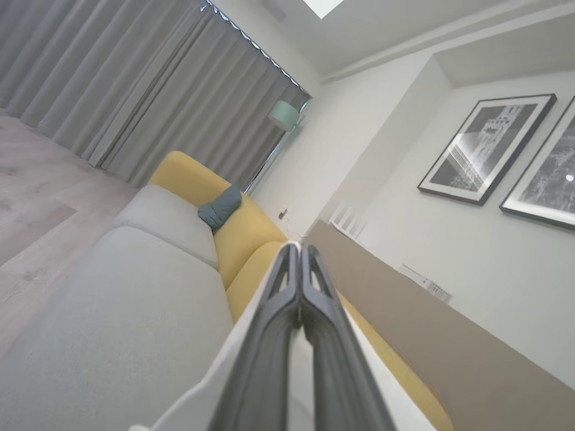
Prompt: Depth to the surface at (267, 133), please. Round it. Reply in plain English.
Response: I'd say 3.7 m.

Prompt: I want to know how far the surface at (394, 215) is from the camera. Round it. Reply in plain English.
Response: It's 1.7 m away.

Prompt: Which lies at a shorter distance from the camera: the surface at (541, 200) or the surface at (202, 41)? Reply in plain English.
Response: The surface at (541, 200).

Prompt: what depth is the surface at (372, 97) at
Round it. Reply in plain English.
Response: About 2.2 m from the camera.

Prompt: Checking: how far is the surface at (202, 41) from the surface at (339, 242)? Round it. Reply in plain English.
Response: About 2.9 m.

Prompt: Camera distance of the surface at (339, 242)? Round it. Reply in plain English.
Response: It's about 1.6 m away.

Prompt: the depth at the surface at (215, 312)? Round it. Reply in plain English.
Response: Close to 1.1 m.

